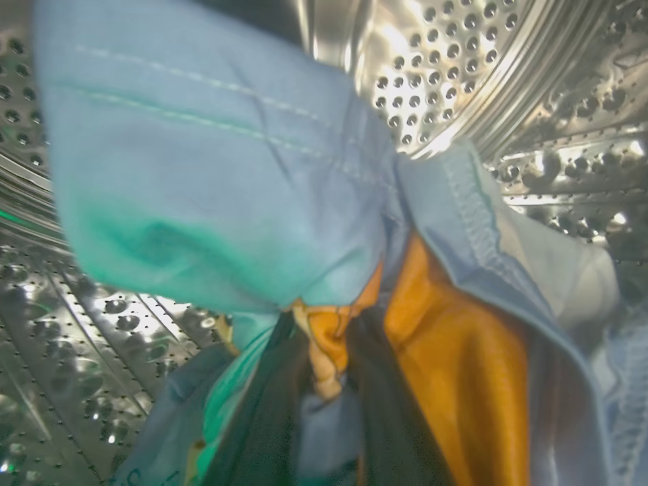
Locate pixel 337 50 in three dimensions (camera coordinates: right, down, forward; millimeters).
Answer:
(9, -133, 224)

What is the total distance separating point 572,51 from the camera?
0.233m

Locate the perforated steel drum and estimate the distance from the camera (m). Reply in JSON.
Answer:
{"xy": [511, 53], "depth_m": 0.255}

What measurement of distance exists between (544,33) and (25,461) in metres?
0.429

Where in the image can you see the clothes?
(209,169)

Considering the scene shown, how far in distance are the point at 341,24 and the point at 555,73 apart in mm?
173

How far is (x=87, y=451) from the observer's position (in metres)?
0.179

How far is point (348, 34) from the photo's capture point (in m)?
0.223

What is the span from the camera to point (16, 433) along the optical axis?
0.171 meters

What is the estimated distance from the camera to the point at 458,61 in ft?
0.848

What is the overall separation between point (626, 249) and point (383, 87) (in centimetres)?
20.0

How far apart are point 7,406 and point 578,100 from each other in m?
0.410

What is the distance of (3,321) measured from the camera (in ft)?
0.669

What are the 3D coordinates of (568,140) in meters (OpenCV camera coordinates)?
(0.180, -0.076, 0.233)

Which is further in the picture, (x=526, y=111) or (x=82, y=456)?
(x=526, y=111)

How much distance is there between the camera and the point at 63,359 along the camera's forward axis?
210 mm

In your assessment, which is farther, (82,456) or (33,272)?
(33,272)

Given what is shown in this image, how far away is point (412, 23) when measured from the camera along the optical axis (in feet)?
0.767
